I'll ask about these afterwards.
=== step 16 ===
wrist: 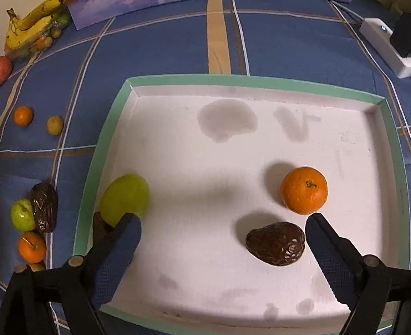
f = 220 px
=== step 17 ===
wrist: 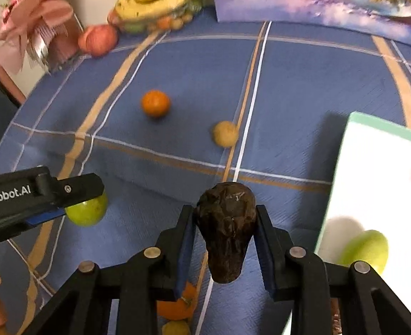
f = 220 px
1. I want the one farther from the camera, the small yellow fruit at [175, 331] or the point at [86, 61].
point at [86, 61]
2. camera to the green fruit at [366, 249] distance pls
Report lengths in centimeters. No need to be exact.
11
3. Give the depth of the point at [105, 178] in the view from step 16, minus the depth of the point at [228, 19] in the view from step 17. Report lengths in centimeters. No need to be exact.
-13
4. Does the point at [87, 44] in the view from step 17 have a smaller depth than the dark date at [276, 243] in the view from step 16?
No
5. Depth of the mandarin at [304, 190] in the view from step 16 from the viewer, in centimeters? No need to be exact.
15
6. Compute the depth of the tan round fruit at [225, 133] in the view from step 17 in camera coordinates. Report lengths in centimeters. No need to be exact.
20
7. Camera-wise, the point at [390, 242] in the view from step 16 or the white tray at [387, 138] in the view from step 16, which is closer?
point at [390, 242] in the view from step 16
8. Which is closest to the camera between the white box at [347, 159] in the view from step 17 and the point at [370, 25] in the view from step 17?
white box at [347, 159] in the view from step 17
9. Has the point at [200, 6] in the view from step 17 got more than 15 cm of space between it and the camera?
Yes
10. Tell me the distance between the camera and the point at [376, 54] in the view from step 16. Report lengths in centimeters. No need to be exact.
22
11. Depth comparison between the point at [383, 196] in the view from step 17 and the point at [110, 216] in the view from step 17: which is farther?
point at [110, 216] in the view from step 17
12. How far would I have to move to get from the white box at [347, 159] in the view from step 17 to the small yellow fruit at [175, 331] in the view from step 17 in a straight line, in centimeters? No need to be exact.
21
